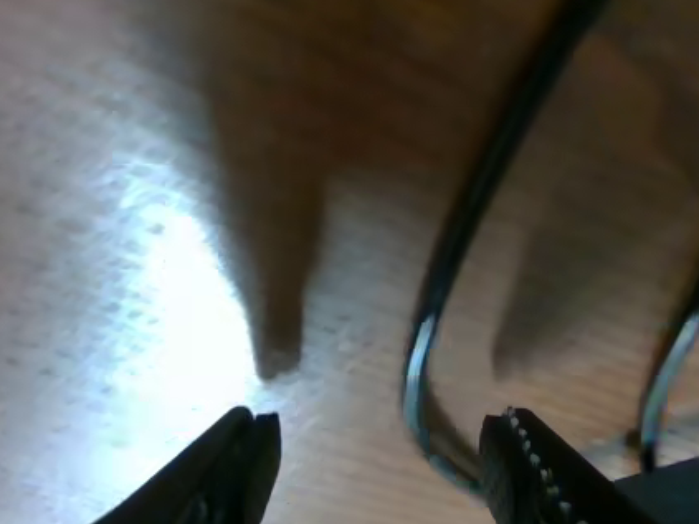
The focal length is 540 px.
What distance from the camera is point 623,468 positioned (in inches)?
4.93

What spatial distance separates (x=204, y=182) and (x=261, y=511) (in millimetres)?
60

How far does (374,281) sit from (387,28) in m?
0.042

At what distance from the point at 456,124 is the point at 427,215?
0.016m

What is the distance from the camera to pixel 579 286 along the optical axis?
96mm

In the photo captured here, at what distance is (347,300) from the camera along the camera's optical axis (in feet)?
0.315

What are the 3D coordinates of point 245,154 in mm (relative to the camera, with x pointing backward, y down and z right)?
(-81, -16, -15)

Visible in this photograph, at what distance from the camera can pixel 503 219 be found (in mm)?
88

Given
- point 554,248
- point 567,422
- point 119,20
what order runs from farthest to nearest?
point 567,422, point 554,248, point 119,20

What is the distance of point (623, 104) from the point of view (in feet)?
0.257

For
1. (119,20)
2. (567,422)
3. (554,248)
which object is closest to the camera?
(119,20)

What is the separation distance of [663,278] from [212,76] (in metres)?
0.085

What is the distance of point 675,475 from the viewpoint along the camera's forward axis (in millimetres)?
112

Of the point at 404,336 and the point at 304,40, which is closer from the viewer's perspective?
the point at 304,40

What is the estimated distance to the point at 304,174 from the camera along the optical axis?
8.3 cm

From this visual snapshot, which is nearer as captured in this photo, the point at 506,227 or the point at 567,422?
the point at 506,227

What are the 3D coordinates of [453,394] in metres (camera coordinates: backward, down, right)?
(-0.109, 0.027, 0.021)

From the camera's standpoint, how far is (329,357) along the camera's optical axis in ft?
0.338

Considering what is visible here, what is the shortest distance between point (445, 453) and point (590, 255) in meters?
0.056

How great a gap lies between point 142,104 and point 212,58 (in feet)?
0.040

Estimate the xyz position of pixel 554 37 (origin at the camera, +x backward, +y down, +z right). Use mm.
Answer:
(-73, -32, 29)

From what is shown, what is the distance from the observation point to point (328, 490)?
4.91 inches

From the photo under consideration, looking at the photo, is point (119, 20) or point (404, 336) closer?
point (119, 20)
